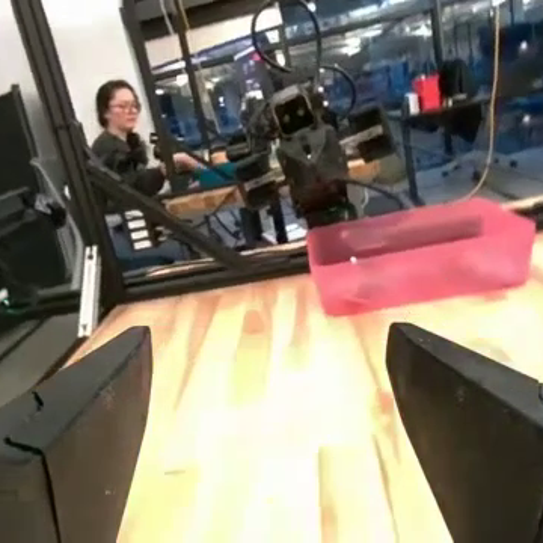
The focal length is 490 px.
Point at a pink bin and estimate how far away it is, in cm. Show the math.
Position in the image: (429, 254)
Endpoints: (311, 274), (534, 236)
Apparent span = √((534 − 311)² + (274 − 236)²) = 226 px
True span ≈ 24.7 cm
Depth = focal length × true span ÷ apparent span = 490 × 24.7 ÷ 226 = 53.6 cm
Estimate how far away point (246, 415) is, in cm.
44.3
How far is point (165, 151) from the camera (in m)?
2.089
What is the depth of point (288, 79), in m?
0.608
